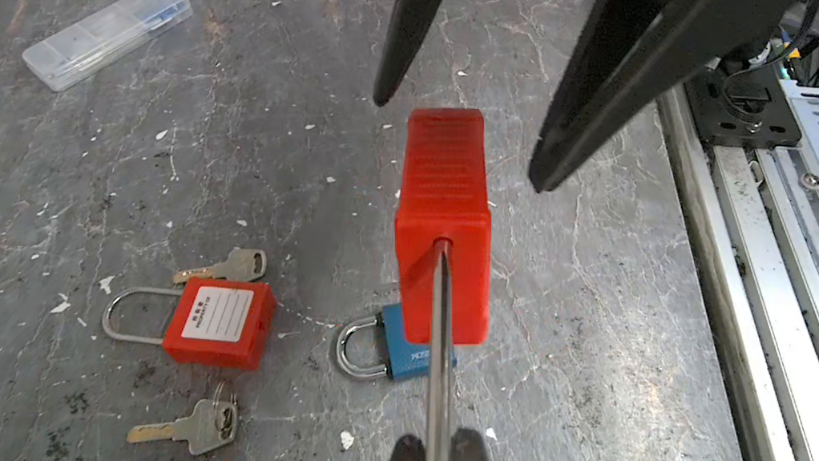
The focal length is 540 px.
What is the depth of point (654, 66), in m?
0.118
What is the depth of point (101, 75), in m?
0.426
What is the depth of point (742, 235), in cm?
34.3
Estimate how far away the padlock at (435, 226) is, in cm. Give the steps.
Actual size ≈ 2.0 cm
Edge pixels: (395, 226), (491, 226)
Apparent size = 491 − 395 = 96 px
Distance = focal length × actual size ÷ apparent size = 540 × 2.0 ÷ 96 = 11.2 cm
